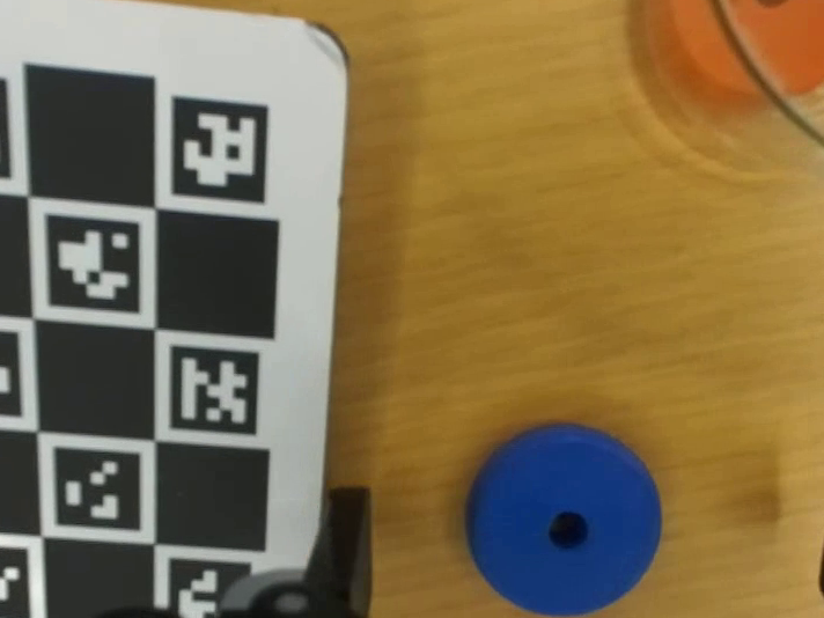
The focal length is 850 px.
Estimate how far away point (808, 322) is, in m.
0.166
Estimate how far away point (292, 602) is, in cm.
11.3
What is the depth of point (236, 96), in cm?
13.4
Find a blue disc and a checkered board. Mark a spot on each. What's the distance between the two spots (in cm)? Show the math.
Blue disc: at (566, 462), depth ≈ 16.0 cm
Checkered board: at (97, 488), depth ≈ 15.1 cm
Difference in the image plane ≈ 8.5 cm
Depth difference = 16.0 − 15.1 = 0.9 cm
Straight-line distance = √(difference in the image plane² + depth difference²) = √(8.5² + 0.9²) = 8.5 cm
